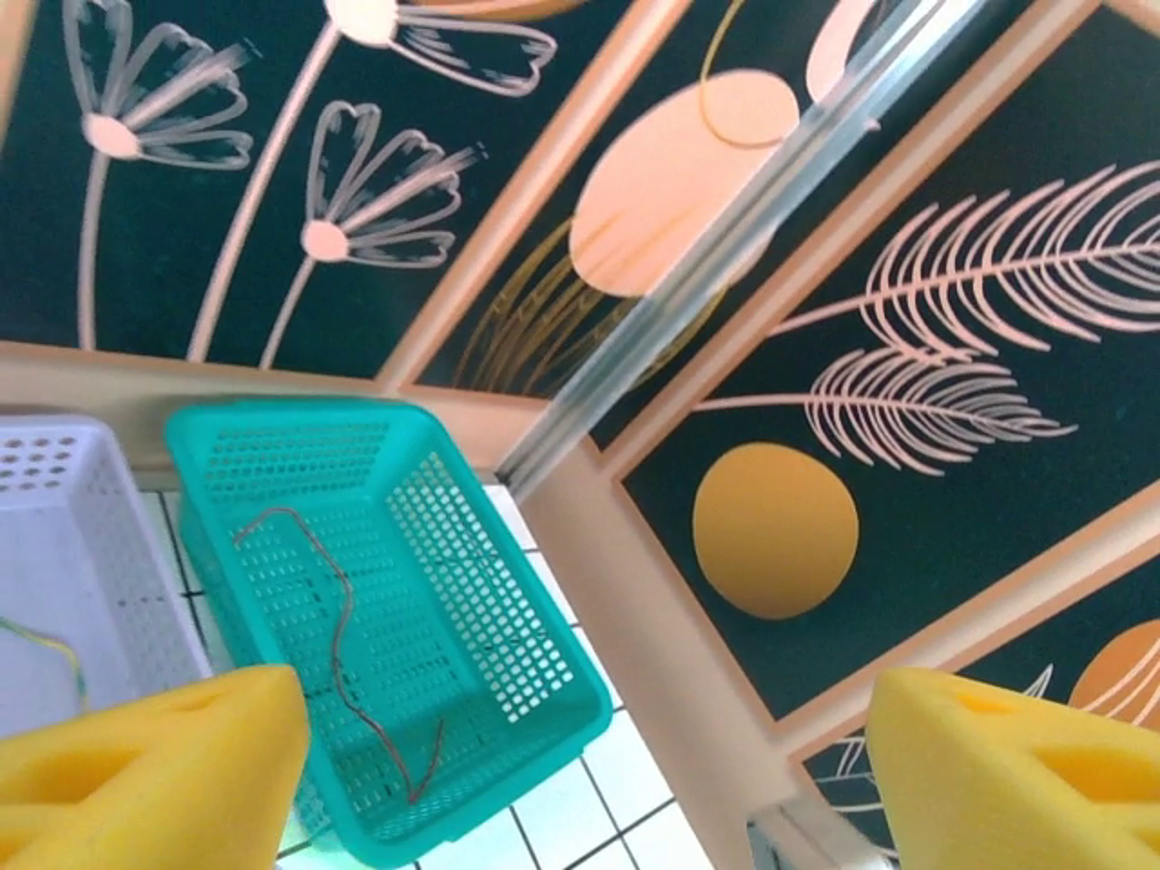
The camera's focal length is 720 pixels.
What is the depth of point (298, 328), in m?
0.579
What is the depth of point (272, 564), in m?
0.605
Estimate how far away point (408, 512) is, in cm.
70.7
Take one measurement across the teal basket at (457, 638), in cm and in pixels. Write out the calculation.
True span ~ 35.6 cm
Edge pixels: (276, 402), (485, 820)
Span in pixels = sqrt((485 - 276)**2 + (820 - 402)**2) = 467 px
